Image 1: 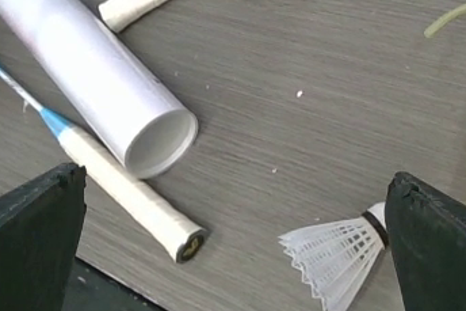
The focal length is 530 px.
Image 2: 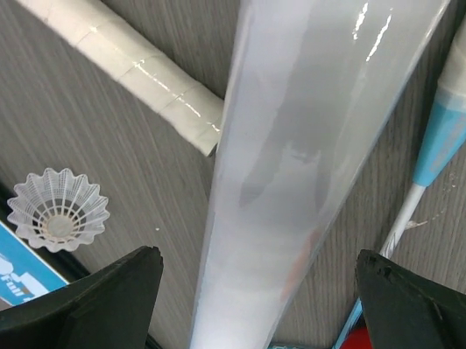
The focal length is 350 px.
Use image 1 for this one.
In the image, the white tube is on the left.
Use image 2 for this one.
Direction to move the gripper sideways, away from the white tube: right.
